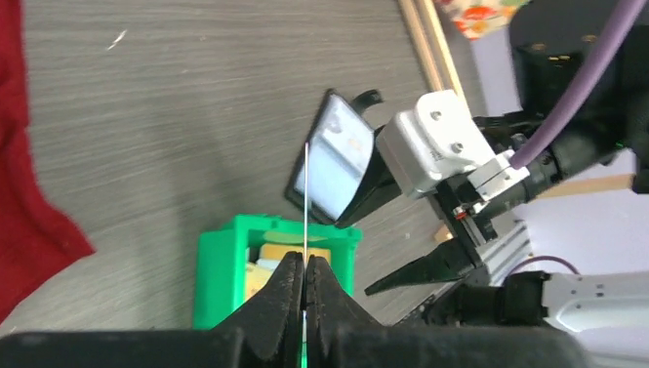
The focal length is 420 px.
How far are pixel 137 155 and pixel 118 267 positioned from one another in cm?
9.3

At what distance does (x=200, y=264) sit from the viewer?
0.36 m

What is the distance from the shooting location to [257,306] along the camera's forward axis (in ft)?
0.30

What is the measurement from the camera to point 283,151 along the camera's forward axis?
1.492 feet

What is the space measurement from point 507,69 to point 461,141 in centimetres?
69.2

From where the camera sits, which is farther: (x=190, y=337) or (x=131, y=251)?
(x=131, y=251)

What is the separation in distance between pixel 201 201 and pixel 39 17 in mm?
186

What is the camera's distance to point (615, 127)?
25.7 centimetres

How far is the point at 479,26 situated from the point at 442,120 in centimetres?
56.8

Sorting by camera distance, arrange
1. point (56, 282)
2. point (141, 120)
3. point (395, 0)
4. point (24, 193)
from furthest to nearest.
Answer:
point (395, 0) → point (141, 120) → point (56, 282) → point (24, 193)

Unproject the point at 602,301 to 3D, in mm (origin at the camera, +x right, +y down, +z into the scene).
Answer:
(315, 133, 478)

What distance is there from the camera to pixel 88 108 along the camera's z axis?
0.32 m

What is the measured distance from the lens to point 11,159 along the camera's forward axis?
10.29 inches

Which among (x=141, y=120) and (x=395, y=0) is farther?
(x=395, y=0)

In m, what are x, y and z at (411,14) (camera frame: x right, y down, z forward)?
(0.132, -0.258, 0.659)

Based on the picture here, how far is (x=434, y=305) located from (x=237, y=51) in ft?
1.41

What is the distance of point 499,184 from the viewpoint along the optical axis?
8.16 inches

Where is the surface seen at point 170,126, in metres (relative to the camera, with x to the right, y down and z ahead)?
(-0.136, -0.051, 0.369)

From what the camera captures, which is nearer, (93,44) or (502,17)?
(93,44)

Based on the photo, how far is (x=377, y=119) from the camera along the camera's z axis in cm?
57.8

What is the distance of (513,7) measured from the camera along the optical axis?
2.146ft

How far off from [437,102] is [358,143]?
0.995 feet

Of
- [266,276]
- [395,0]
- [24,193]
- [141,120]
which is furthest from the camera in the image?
[395,0]
